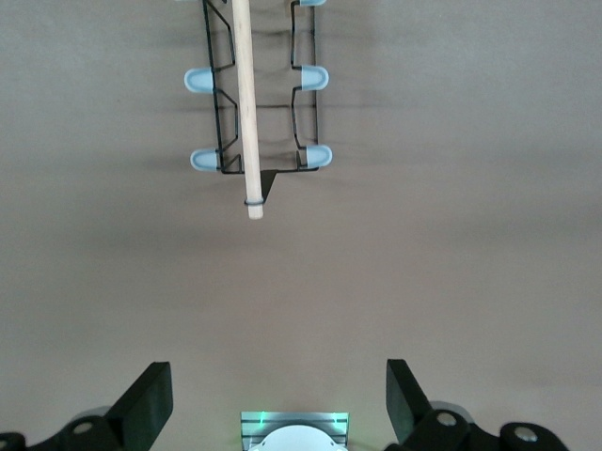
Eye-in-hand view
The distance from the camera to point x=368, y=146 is 19.2 inches.
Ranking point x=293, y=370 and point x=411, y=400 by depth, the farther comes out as point x=293, y=370.
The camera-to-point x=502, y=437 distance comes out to 3.8 inches.
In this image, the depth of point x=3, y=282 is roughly 21.7 inches.
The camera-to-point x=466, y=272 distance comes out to 21.8 inches.
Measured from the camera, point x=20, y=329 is 22.9 inches away.
